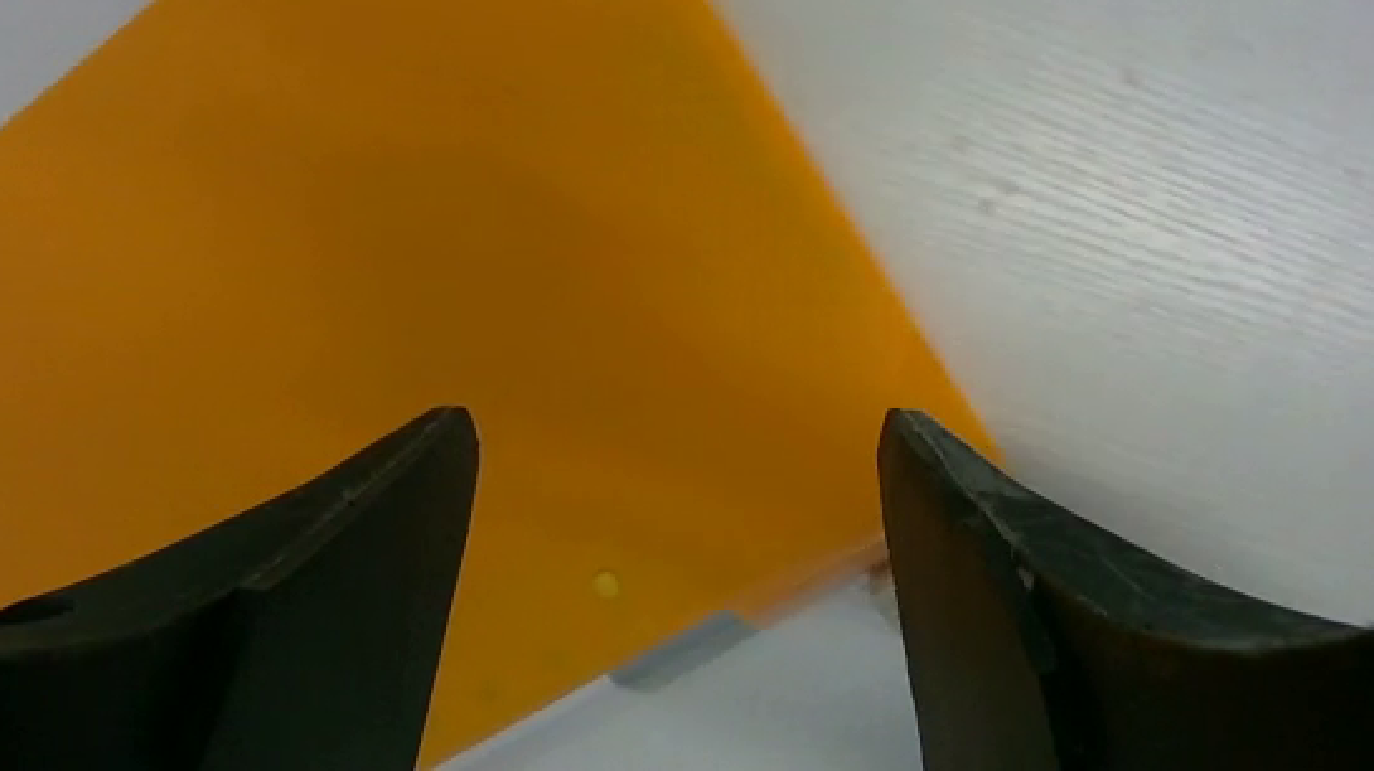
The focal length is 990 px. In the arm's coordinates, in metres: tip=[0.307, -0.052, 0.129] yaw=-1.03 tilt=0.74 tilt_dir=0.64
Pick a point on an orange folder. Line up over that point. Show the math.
Orange folder: pixel (442, 144)
Spot straight below the gripper: (729, 316)
Offset right in the picture ≈ -0.079 m
Offset up in the picture ≈ 0.047 m
Picture right, in the arm's axes = (cos(yaw), sin(yaw)) = (cos(-1.03), sin(-1.03)) = (0.515, -0.857)
Picture up, in the arm's axes = (-sin(yaw), cos(yaw)) = (0.857, 0.515)
Move = offset right × picture right + offset up × picture up = -0.079 × (0.515, -0.857) + 0.047 × (0.857, 0.515) = (0.000, 0.092) m
Target = tip + move = (0.307, -0.052) + (0.000, 0.092) = (0.307, 0.040) m
Distance to move = √(0.000² + 0.092²) = 0.092 m
Lined up before the move (within 0.02 m)? 0.092 ≥ 0.02, so no
